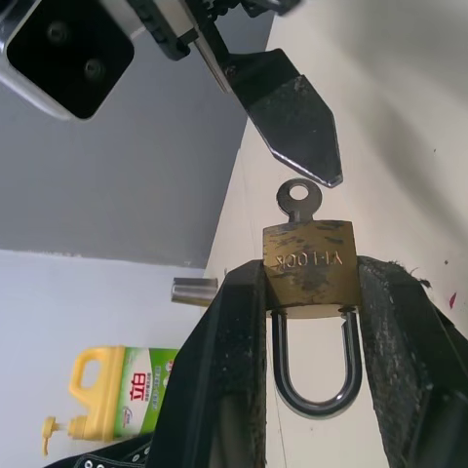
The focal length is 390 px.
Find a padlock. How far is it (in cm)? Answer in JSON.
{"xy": [309, 253], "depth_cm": 9.6}
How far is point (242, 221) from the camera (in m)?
0.532
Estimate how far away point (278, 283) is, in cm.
9.5
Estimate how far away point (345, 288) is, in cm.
9.1
